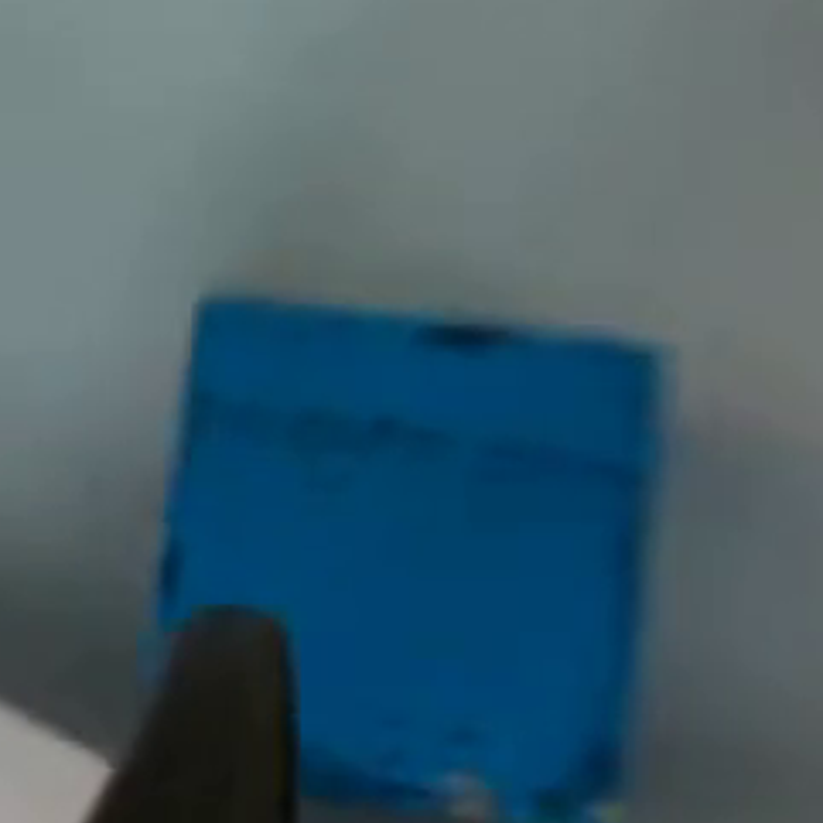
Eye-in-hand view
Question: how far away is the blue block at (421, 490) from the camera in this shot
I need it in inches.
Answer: roughly 8.9 inches

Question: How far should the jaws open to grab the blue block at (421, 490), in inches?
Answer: roughly 2.0 inches

